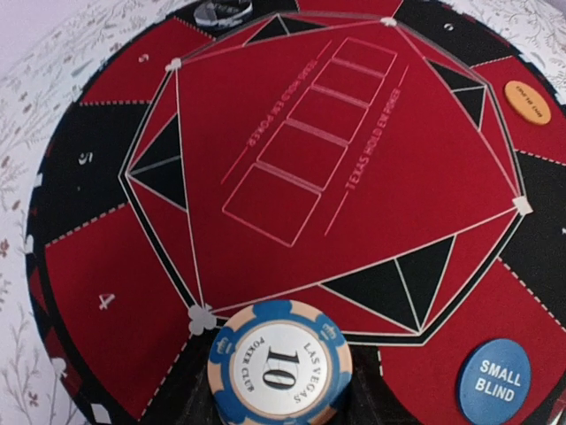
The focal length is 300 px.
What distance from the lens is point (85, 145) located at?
8.04 inches

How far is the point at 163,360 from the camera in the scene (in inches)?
5.34

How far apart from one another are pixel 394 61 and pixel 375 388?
0.755 ft

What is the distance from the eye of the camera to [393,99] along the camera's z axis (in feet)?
0.636

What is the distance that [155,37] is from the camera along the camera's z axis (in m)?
0.259

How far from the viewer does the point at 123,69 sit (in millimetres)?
242

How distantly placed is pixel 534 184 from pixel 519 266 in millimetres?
65

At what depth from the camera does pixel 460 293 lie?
0.447ft

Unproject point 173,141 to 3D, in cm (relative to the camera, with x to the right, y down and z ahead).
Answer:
(-7.3, -4.6, 19.4)

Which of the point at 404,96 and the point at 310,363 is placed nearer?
the point at 310,363

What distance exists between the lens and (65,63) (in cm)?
27.5

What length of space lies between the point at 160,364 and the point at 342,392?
0.349 ft

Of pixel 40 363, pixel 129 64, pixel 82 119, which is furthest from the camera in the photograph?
pixel 129 64

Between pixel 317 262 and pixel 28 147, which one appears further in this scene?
pixel 28 147

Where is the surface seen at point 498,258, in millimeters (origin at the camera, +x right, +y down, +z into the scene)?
(125, 29, 141)

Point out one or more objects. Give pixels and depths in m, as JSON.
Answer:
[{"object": "blue-and-cream striped poker chip", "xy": [279, 363], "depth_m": 0.073}]

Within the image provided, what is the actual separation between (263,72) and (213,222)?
0.409 feet

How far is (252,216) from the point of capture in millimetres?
165
